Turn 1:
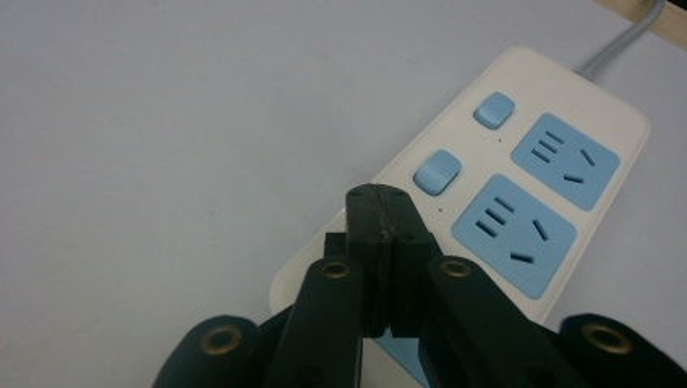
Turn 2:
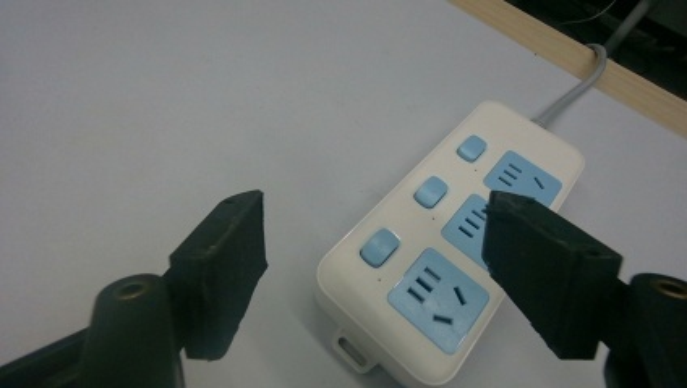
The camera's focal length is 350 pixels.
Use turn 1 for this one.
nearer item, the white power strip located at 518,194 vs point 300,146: the white power strip located at 518,194
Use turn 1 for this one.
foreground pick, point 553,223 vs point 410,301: point 410,301
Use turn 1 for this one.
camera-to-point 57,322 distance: 12 cm
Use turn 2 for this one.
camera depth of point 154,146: 21 cm
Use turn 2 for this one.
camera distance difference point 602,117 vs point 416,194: 9 cm
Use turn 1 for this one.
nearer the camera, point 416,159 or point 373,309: point 373,309
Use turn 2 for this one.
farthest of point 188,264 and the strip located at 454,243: the strip located at 454,243
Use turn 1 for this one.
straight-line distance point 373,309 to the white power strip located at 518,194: 8 cm
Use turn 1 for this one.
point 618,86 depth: 20 cm
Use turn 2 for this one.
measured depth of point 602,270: 7 cm
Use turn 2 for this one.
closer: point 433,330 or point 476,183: point 433,330
